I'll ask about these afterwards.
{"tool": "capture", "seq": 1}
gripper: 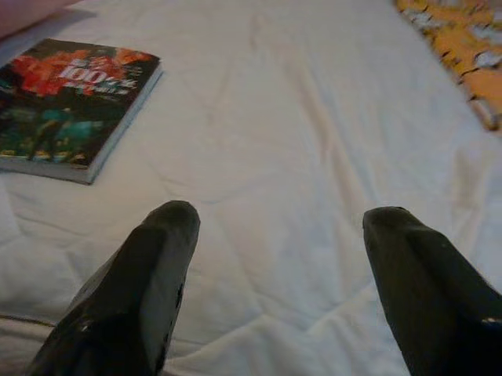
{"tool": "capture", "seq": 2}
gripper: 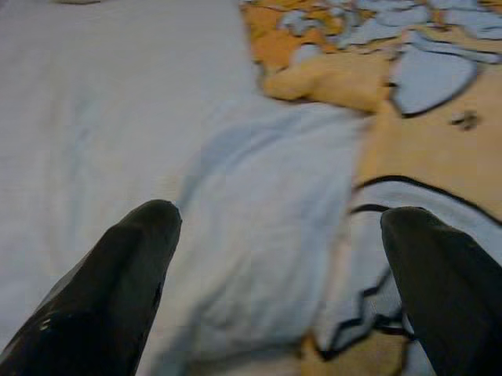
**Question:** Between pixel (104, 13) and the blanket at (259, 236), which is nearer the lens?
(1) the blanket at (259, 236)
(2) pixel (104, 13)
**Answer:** (1)

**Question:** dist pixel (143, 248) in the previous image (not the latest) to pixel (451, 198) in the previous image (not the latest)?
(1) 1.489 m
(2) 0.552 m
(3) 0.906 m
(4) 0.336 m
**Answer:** (4)

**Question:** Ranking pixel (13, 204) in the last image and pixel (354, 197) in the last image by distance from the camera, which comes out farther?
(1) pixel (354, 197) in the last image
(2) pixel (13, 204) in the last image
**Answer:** (2)

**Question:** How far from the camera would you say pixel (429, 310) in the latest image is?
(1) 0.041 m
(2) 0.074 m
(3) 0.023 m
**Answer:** (2)

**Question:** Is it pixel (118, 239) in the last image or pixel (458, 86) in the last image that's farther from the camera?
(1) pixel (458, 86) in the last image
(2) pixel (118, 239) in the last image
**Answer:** (1)

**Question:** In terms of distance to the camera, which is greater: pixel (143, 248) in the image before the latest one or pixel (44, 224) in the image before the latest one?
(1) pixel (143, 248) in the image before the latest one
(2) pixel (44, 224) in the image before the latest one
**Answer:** (2)

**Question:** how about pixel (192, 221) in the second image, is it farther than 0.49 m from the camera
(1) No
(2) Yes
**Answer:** (1)

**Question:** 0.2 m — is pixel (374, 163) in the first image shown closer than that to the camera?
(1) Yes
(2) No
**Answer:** (2)

